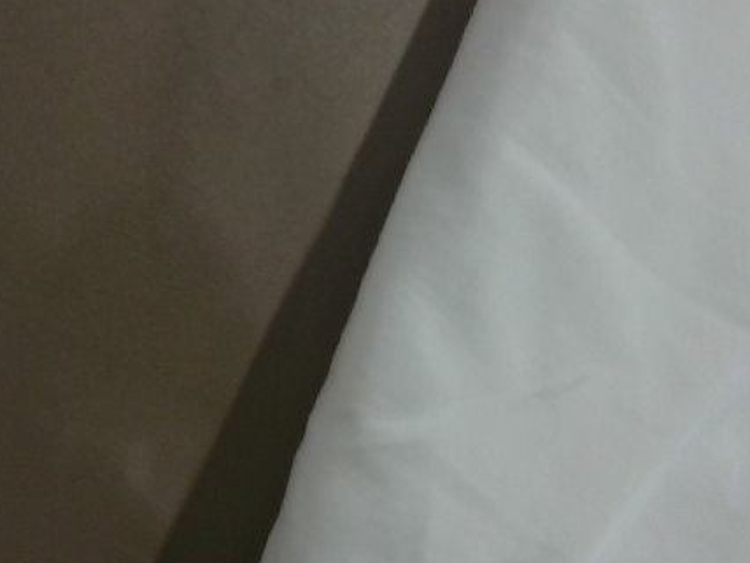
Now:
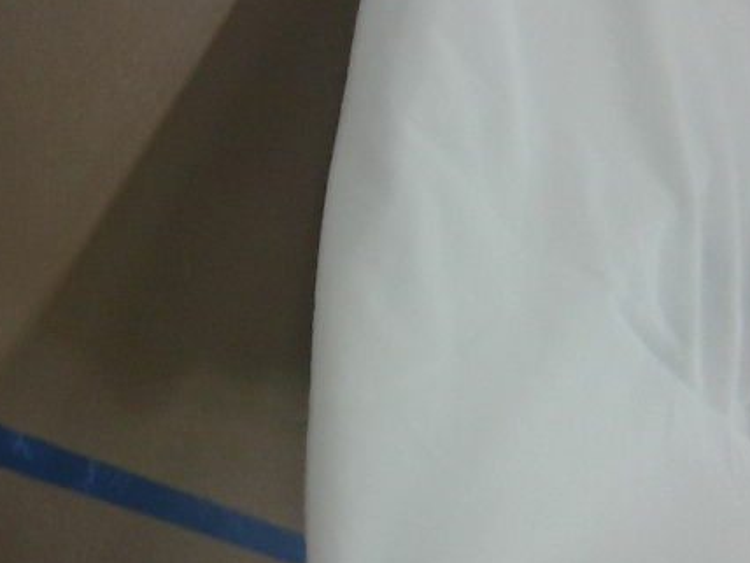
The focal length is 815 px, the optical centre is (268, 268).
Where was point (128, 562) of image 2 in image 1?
out of view
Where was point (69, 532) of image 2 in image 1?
out of view
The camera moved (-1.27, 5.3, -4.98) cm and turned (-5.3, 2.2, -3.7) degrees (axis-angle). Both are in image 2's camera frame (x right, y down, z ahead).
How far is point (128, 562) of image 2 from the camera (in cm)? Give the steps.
In image 1: out of view, so can't triangulate
Depth ≈ 22.2 cm
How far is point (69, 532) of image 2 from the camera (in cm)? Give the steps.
In image 1: out of view, so can't triangulate
Depth ≈ 21.1 cm
